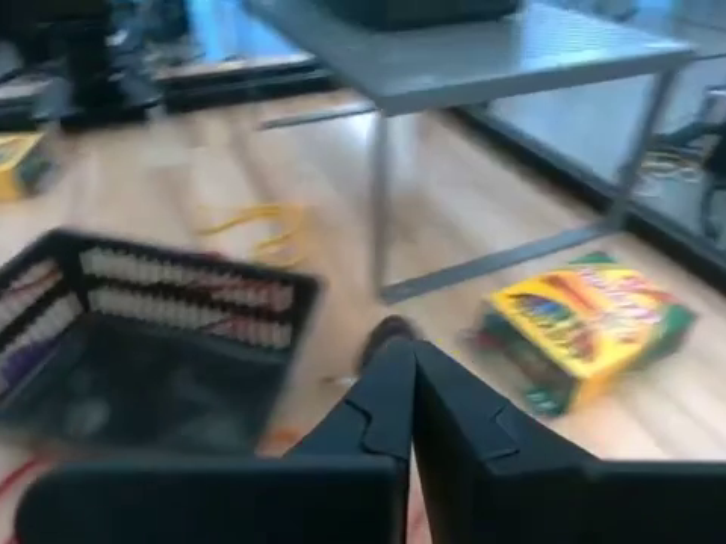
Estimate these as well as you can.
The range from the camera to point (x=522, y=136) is 47.9 centimetres.
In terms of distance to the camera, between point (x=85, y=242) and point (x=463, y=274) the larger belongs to point (x=463, y=274).
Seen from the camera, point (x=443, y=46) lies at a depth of 29.9 centimetres.
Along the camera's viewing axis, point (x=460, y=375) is 8.4 centimetres out.
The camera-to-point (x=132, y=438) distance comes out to 23.9 centimetres.
